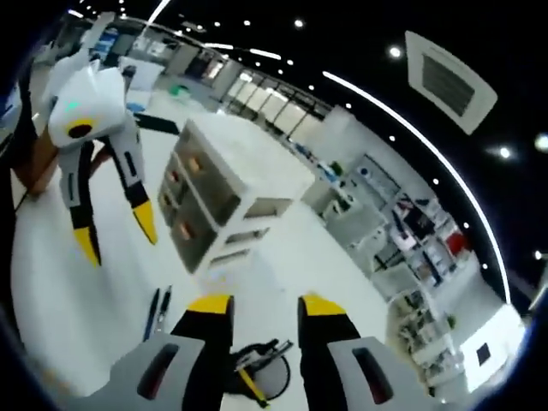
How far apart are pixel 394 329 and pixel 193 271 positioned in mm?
3528

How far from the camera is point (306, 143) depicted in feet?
17.02

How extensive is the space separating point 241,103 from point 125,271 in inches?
266.46

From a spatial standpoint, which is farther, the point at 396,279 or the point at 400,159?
the point at 400,159

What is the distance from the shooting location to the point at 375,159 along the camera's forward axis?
423.1cm

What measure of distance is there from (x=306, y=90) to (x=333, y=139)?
1.88 m

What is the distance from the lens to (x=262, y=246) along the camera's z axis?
52.7 centimetres

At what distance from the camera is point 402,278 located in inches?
52.16

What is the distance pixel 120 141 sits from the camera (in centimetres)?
12.1

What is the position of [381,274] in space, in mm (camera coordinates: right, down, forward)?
(1099, 608, 1452)

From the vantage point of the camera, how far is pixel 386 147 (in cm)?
401.3

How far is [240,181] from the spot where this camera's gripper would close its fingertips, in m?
0.14

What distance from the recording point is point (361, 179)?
448.6 cm

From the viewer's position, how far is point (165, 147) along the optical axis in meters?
0.59

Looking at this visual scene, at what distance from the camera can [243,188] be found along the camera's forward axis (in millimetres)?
219

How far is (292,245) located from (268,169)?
1.390 feet

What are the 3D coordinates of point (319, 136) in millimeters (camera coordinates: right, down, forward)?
(1520, -2259, 4949)

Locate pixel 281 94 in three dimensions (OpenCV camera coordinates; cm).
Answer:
(41.1, -389.9, 510.7)

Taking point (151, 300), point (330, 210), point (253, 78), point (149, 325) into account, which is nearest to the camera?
point (149, 325)

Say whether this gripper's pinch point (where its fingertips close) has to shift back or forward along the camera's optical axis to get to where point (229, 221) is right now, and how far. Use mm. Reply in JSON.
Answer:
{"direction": "forward", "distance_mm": 117}

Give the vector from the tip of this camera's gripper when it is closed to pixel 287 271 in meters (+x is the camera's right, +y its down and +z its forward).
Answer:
(0.042, 0.116, 0.380)

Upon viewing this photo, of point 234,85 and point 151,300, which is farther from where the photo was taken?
point 234,85

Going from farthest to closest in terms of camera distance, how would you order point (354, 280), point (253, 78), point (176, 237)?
point (253, 78) → point (354, 280) → point (176, 237)

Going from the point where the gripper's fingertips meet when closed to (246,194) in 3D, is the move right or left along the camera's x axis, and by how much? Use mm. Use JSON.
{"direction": "left", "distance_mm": 39}

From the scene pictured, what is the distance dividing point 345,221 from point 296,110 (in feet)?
16.02

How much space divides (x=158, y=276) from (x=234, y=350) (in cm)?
18.9

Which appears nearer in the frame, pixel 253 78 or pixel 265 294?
pixel 265 294
